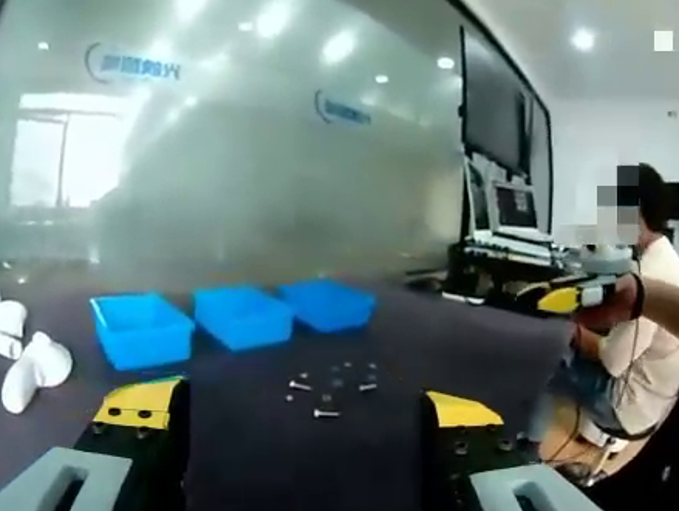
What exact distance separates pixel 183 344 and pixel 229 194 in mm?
474

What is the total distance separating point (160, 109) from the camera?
1.982 ft

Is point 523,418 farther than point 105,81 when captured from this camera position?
No

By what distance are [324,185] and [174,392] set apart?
90.7 centimetres

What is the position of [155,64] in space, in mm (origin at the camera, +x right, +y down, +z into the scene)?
(-409, -438, 569)

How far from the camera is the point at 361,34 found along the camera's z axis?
97.2 cm

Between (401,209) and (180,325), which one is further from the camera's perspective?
(401,209)

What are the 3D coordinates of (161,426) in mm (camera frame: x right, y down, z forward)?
(-46, 46, 69)

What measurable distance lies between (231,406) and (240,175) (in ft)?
1.994

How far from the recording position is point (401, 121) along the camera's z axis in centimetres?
116.6

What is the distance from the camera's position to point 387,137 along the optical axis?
1.123 m

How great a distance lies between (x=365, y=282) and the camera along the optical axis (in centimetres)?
97.1

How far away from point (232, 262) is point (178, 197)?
217 millimetres

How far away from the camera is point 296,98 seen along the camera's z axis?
845 millimetres

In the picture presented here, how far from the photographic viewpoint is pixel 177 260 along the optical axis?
0.698m

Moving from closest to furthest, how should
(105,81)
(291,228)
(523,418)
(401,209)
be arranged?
(523,418)
(105,81)
(291,228)
(401,209)

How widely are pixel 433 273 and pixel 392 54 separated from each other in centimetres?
86.4

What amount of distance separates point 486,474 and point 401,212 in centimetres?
121.0

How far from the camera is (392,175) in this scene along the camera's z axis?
1.165 m

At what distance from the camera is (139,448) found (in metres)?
0.059

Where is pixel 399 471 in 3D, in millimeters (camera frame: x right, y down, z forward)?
(55, 179, 228)

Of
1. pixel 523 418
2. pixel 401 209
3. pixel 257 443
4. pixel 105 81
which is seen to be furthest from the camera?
pixel 401 209

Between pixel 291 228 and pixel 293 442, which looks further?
pixel 291 228
